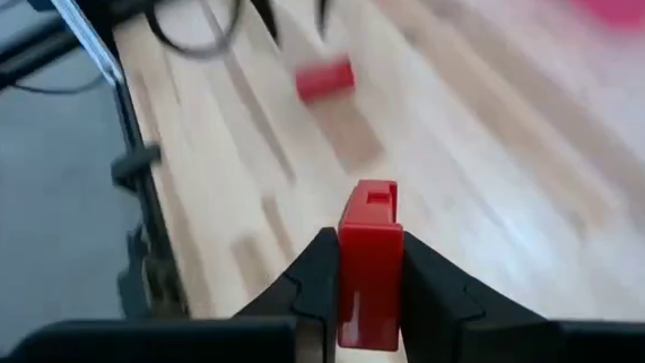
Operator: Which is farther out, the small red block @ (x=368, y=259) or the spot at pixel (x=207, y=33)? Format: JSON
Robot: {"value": "spot at pixel (x=207, y=33)"}
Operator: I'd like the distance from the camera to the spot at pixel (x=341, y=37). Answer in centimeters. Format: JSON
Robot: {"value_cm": 43.3}
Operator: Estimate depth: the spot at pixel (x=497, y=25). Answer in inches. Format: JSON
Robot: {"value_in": 15.2}
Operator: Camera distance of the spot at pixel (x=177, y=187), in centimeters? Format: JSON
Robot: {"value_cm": 39.6}
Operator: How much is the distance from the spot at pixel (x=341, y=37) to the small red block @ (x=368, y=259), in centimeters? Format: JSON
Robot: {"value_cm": 39.3}
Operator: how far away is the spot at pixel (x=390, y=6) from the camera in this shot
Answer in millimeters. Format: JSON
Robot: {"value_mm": 436}
